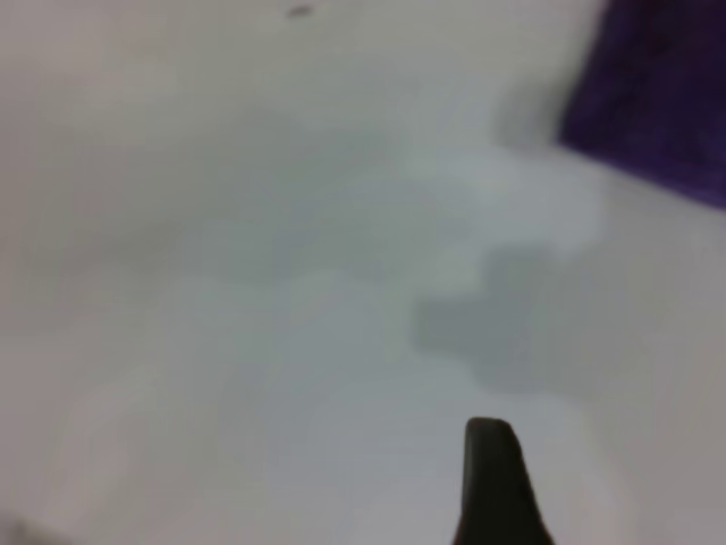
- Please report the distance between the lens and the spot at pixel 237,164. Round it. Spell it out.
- Twenty-seven centimetres.
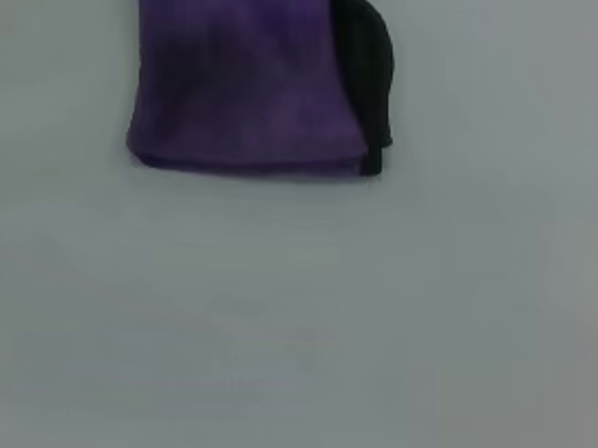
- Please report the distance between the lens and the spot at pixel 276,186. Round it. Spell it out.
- Fifty-six centimetres.
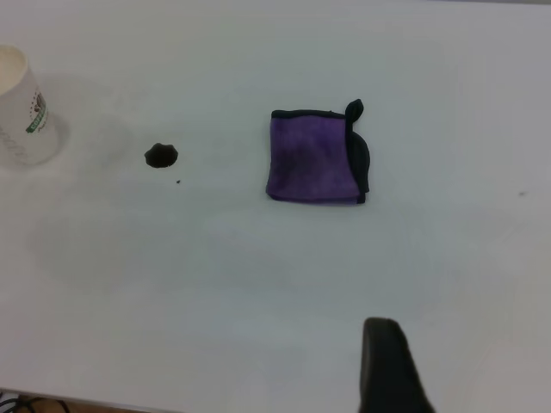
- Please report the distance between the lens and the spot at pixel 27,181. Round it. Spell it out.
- Sixty-one centimetres.
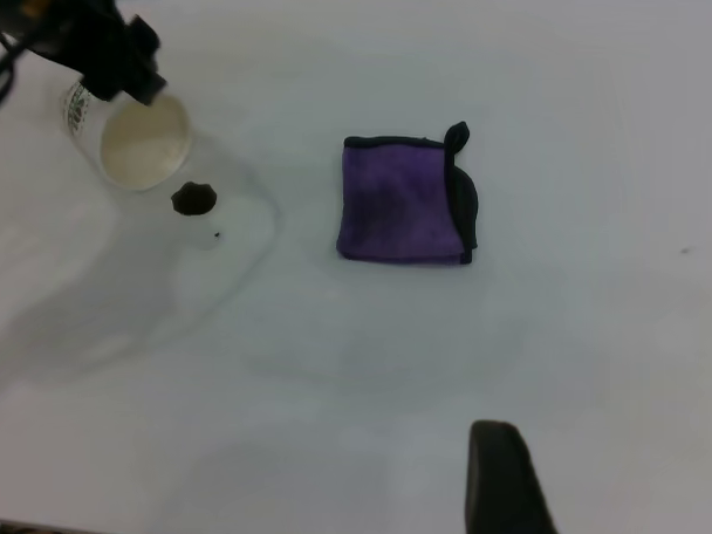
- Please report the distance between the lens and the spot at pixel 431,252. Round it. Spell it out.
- Fifty-six centimetres.
